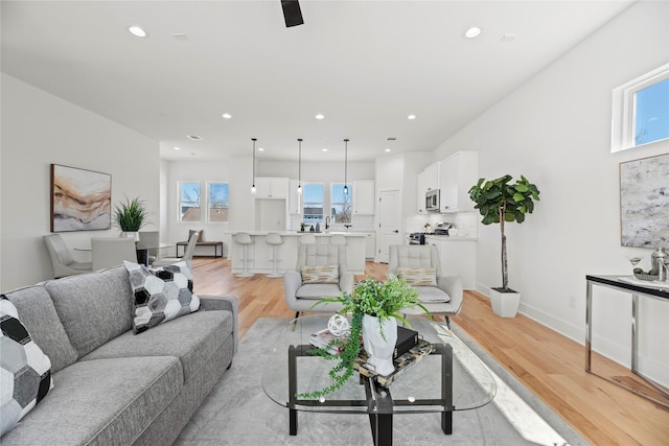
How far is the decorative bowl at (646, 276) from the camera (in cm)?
216.2
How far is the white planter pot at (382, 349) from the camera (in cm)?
149.1
